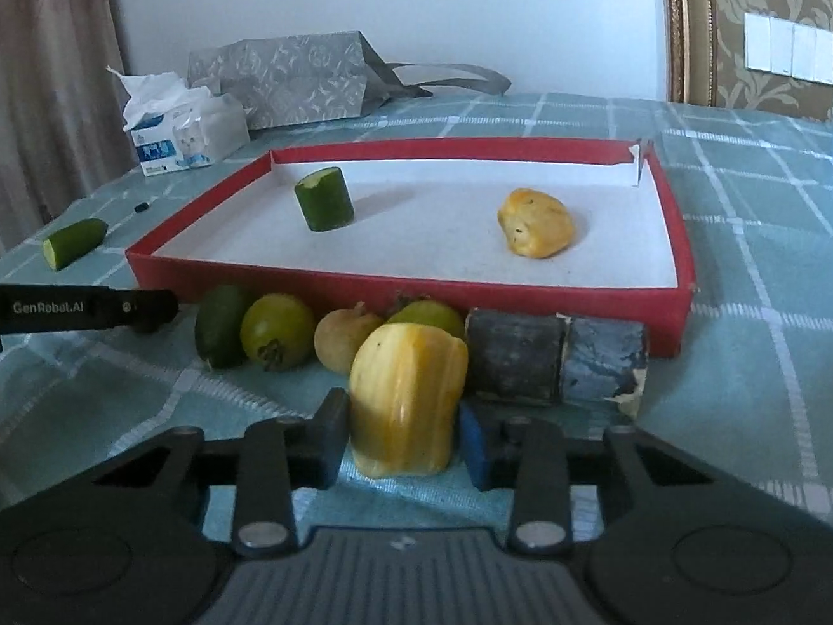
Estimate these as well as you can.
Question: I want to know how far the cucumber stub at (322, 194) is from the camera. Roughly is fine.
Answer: 31 cm

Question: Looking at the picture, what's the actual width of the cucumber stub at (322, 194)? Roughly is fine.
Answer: 3 cm

